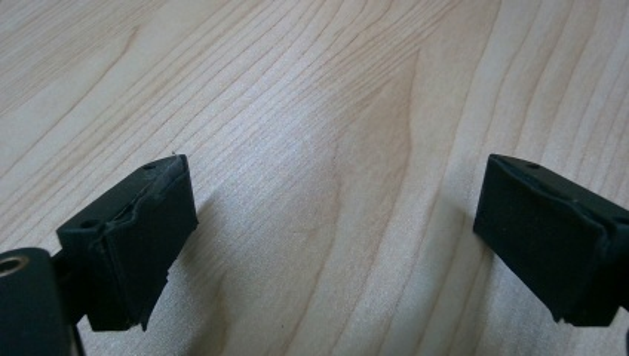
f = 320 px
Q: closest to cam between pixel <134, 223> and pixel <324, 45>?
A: Pixel <134, 223>
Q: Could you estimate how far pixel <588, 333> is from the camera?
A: About 3.4 inches
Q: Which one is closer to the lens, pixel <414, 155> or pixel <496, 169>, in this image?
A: Pixel <496, 169>
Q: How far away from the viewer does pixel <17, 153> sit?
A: About 4.1 inches
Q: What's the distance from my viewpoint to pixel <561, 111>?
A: About 4.5 inches
